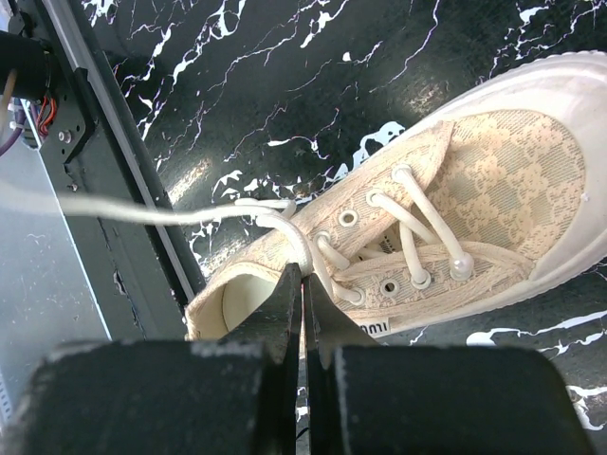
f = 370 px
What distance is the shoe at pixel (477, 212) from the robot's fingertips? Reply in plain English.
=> Straight-line range from the fingertips to the shoe at pixel (477, 212): 8.6 cm.
